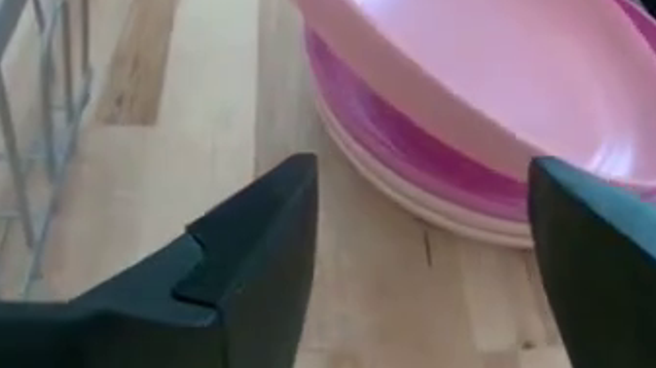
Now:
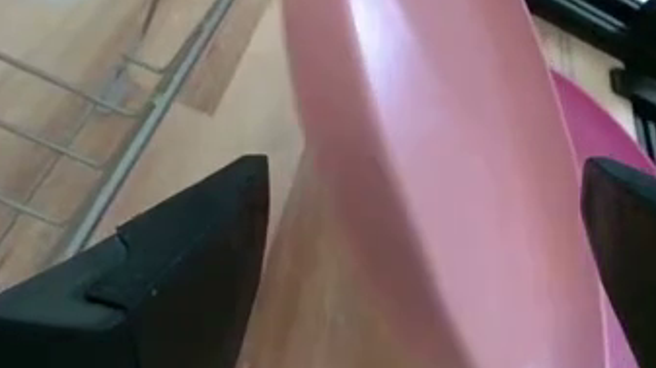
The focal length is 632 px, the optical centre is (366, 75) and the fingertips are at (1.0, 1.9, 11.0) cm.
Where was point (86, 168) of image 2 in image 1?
[39, 223]
